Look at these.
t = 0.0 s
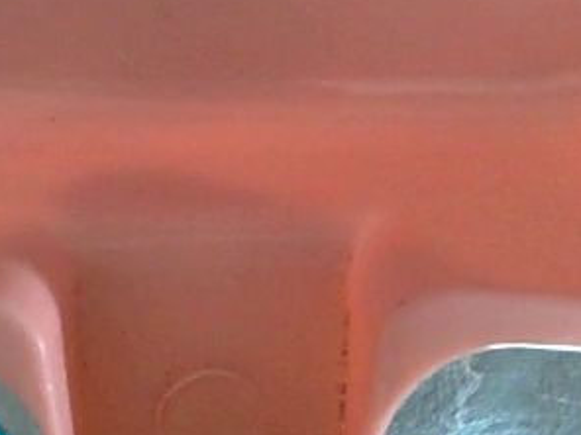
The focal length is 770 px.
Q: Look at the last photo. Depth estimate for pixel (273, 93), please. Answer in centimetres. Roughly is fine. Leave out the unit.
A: 8
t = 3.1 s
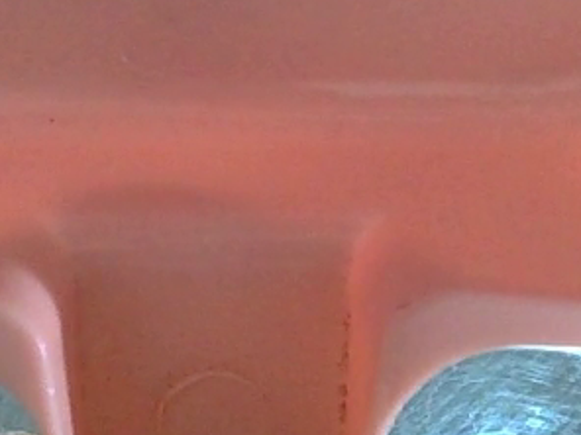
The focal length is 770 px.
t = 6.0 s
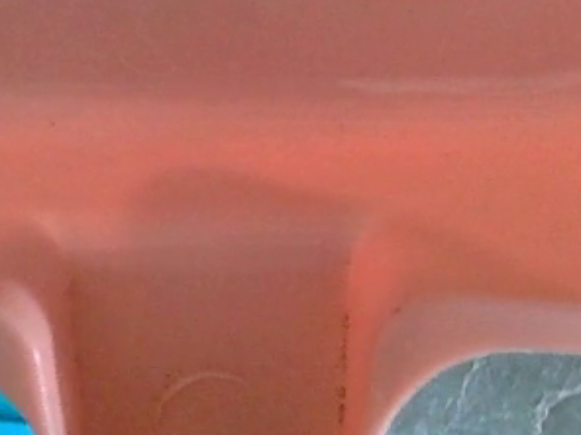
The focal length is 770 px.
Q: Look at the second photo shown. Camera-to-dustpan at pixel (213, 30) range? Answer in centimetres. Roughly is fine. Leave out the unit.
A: 8
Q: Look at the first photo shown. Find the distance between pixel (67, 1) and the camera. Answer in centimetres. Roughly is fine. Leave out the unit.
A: 7
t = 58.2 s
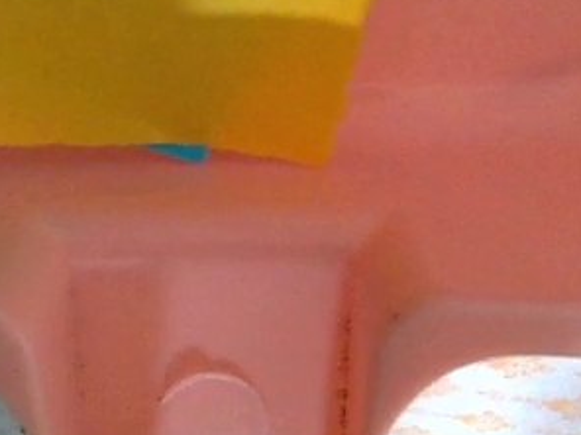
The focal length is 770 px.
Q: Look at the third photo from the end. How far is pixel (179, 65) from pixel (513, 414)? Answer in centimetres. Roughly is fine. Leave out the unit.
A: 12
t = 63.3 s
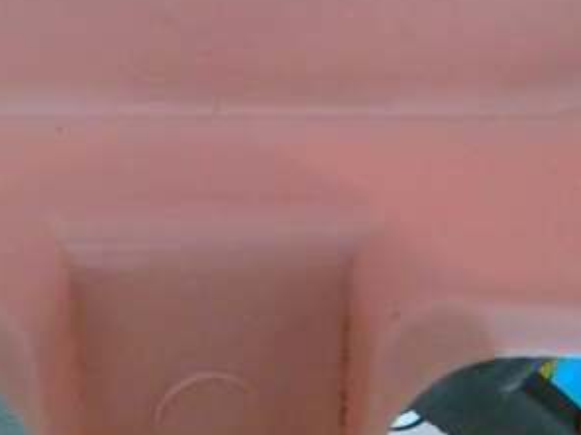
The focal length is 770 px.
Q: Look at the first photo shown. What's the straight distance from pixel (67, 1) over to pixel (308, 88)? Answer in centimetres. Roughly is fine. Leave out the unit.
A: 3
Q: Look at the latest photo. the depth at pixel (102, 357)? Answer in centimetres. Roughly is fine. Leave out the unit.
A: 6
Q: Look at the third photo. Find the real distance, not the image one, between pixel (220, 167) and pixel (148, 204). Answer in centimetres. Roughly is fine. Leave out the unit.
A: 1
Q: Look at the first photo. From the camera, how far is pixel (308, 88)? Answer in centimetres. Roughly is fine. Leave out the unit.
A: 8
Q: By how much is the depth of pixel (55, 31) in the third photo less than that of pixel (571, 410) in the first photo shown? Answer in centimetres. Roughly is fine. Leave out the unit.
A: 6
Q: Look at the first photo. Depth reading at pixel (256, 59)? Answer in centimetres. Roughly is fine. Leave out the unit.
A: 8
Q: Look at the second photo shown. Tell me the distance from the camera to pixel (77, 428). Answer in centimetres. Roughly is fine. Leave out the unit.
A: 6
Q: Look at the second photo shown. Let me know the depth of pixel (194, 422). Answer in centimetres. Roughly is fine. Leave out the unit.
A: 6
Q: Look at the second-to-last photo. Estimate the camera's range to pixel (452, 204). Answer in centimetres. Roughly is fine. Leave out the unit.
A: 6
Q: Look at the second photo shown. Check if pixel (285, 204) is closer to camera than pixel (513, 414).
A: Yes
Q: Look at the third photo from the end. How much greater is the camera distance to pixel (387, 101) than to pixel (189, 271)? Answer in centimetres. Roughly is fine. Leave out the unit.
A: 2
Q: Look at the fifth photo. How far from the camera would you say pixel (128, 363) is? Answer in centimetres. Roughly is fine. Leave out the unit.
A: 6
